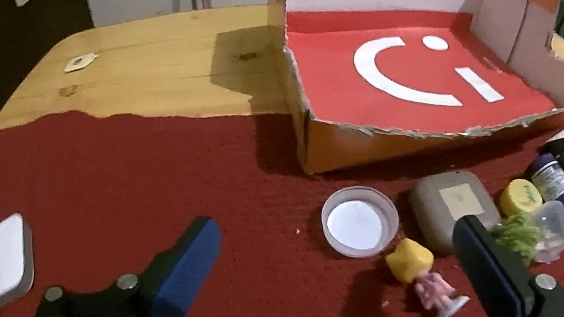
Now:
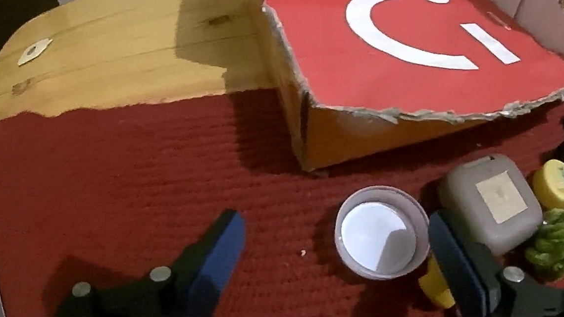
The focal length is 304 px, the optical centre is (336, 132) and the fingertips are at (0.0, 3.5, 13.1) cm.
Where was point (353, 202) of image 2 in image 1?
[340, 198]
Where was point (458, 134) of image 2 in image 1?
[431, 153]
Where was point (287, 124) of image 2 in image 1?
[296, 139]
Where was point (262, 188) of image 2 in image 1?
[271, 184]
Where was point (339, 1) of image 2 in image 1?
[349, 46]
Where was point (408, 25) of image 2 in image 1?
[406, 68]
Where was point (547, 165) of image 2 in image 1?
[512, 183]
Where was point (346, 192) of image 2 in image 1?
[335, 191]
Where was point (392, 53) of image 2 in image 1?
[388, 91]
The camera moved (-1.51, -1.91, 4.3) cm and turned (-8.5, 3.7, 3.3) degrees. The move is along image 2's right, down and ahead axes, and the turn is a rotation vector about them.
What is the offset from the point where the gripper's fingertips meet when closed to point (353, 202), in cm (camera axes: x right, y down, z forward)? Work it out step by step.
In image 1: (340, 198)
Lens distortion: small
With the camera's turn undone = (340, 198) rotated by (8.5, -3.7, -3.3) degrees = (323, 152)
Disparity in y = 152 - 202 = -50 px
Pixels from centre = 152 - 132 = 20 px
Depth = (focal length × move down - pixels from centre × move ahead) / disparity = (304 × (-1.91) - 20 × 4.3) / (-50) = (-580.64 - 86) / (-50) = -666.64 / (-50) = 13.3 cm
Right of the camera = (x - centre x) × depth / focal length = (353 - 336) × 13.3 / 304 = 0.7 cm
Down from the camera = (y - centre y) × depth / focal length = (202 - 132) × 13.3 / 304 = 3.1 cm
Offset = (right, down, depth) - fingertips = (0.7, 3.1, 13.3) - (0.0, 3.5, 13.1) = (0.7, -0.4, 0.2) cm
Between the fingers? yes
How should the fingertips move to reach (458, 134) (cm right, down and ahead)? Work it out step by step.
In image 1: (431, 153)
Lens distortion: small
With the camera's turn undone = (431, 153) rotated by (8.5, -3.7, -3.3) degrees = (410, 103)
Disparity in x = 410 - 458 = -48 px
Pixels from centre = 410 - 336 = 74 px
Depth = (focal length × move right - pixels from centre × move ahead) / disparity = (304 × (-1.51) - 74 × 4.3) / (-48) = (-459.04 - 318.2) / (-48) = -777.24 / (-48) = 16.2 cm
Right of the camera ≈ 6.9 cm
Down from the camera ≈ 0.1 cm
Offset = (right, down, depth) - fingertips = (6.9, 0.1, 16.2) - (0.0, 3.5, 13.1) = (6.9, -3.4, 3.1) cm
Between the fingers? no
